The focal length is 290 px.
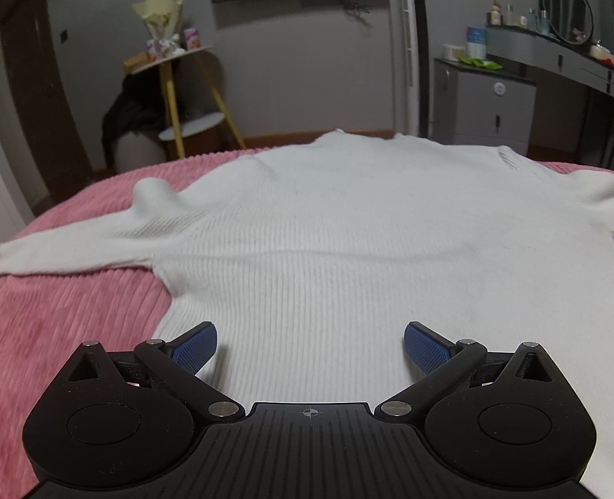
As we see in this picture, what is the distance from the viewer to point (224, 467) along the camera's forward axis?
0.140ft

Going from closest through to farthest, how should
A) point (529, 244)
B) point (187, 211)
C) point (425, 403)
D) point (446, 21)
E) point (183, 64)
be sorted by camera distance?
point (425, 403) → point (529, 244) → point (187, 211) → point (446, 21) → point (183, 64)

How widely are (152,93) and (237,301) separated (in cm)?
166.4

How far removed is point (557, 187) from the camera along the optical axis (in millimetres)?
248

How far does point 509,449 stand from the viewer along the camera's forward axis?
0.039 metres

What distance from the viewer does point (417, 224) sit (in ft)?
0.742

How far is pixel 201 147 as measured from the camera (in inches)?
60.78

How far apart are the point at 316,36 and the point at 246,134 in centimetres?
73.9

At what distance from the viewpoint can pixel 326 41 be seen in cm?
126.6

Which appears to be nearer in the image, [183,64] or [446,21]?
[446,21]

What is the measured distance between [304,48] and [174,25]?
2.289ft

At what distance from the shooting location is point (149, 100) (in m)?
1.321

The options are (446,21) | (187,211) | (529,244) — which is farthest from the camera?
(446,21)

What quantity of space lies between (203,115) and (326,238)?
5.294ft

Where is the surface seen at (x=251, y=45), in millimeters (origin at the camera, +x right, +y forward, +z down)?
(-307, 1316, -1125)

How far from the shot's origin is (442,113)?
1159 millimetres

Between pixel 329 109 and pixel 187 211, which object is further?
pixel 329 109

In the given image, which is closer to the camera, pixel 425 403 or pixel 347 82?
pixel 425 403

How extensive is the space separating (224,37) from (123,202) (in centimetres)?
149.9

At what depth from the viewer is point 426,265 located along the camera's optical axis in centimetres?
19.6

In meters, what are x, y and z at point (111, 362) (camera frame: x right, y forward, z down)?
(-0.061, 0.072, 0.035)

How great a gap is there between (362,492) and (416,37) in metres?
1.403

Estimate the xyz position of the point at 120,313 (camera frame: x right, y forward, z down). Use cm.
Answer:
(-15.3, 20.1, 5.2)
